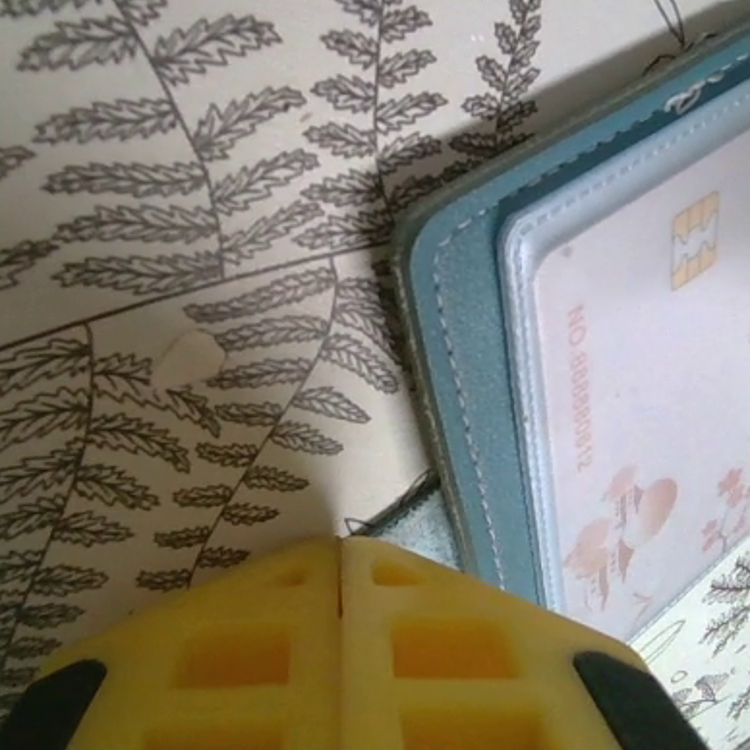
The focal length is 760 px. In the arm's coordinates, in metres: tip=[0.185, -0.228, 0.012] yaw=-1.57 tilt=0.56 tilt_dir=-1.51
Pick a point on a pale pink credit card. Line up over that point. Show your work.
Pale pink credit card: at (665, 391)
Where the gripper would land: (330, 563)
Error right in the image ≈ 0.050 m
Error up in the image ≈ 0.013 m
Image right, in the arm's axes = (cos(yaw), sin(yaw)) = (cos(-1.57), sin(-1.57)) = (0.001, -1.000)
Image up, in the arm's axes = (-sin(yaw), cos(yaw)) = (1.000, 0.001)
Move = error right * image right + error up * image up = 0.050 * (0.001, -1.000) + 0.013 * (1.000, 0.001) = (0.013, -0.050) m
New position = tip + move = (0.185, -0.228) + (0.013, -0.050) = (0.198, -0.278) m
Length of the move = sqrt(0.013^2 + (-0.050)^2) = 0.052 m
Lined up already (within 0.02 m)? 0.052 >= 0.02, so no
